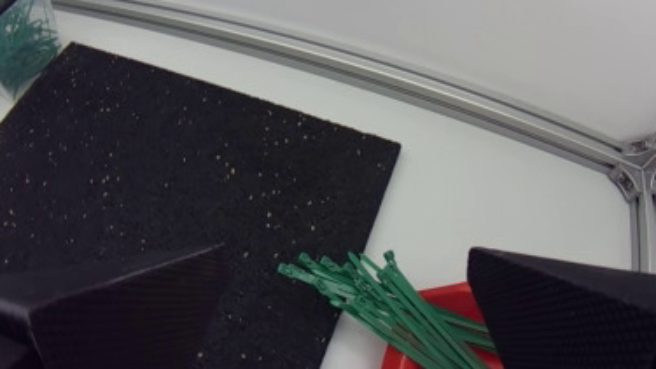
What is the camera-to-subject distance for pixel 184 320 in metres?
0.08

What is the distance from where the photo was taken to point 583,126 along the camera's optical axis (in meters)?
0.48

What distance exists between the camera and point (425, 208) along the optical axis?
454mm

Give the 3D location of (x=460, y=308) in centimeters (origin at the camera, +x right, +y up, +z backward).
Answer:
(11.2, -10.9, -31.8)

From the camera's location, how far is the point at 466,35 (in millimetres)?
461

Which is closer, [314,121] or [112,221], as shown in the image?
[112,221]

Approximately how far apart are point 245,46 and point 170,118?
16.5 cm

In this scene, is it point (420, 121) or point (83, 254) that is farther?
point (420, 121)

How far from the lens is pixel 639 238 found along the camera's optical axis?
421mm

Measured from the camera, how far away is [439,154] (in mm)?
495

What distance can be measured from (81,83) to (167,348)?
0.60 meters

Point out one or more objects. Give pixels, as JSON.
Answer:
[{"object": "cable ties", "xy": [411, 322]}]

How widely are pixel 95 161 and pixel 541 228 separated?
574 mm

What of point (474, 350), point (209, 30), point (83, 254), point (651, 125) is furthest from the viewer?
point (209, 30)

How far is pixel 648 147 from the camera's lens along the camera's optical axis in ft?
1.41

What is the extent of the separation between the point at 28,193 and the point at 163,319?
510mm

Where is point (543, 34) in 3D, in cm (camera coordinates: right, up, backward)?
(26.1, 18.0, -40.8)

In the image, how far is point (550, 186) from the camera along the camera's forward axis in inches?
18.68
